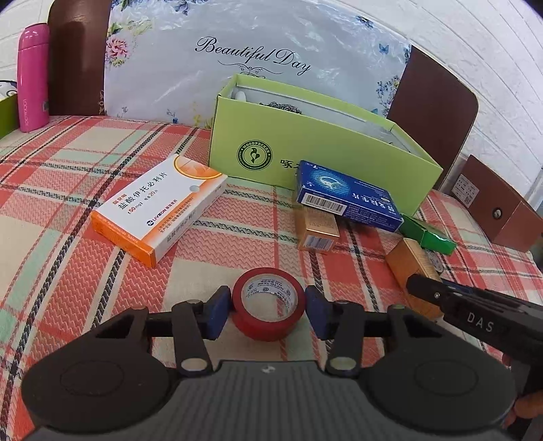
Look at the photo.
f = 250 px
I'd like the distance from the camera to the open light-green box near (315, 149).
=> ~9.6 in
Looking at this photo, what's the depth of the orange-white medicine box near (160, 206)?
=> ~7.2 in
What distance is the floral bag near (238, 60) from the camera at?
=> ~12.2 in
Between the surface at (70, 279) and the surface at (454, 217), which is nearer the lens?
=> the surface at (70, 279)
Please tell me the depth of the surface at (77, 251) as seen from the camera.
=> ~6.0 in
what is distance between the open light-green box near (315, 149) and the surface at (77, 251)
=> ~9.3 in
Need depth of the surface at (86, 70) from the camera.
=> ~10.9 in
